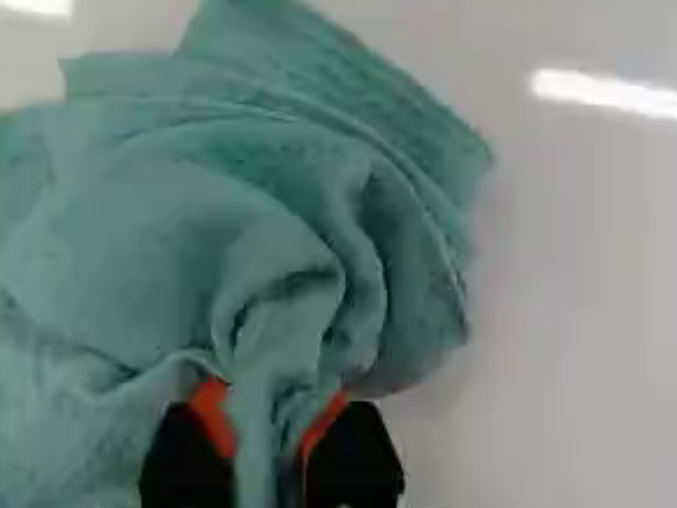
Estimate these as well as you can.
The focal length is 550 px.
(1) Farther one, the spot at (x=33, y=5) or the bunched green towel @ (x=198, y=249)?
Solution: That's the spot at (x=33, y=5).
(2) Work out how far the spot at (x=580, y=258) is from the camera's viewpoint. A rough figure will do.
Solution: That's 217mm.
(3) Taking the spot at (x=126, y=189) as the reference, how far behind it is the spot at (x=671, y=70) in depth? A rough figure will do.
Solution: Something like 77mm.
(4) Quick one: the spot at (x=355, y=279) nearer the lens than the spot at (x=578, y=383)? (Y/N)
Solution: Y
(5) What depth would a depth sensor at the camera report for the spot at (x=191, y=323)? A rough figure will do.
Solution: Somewhere near 143mm.
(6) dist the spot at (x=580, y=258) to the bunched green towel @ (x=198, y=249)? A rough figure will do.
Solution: That's roughly 145mm.
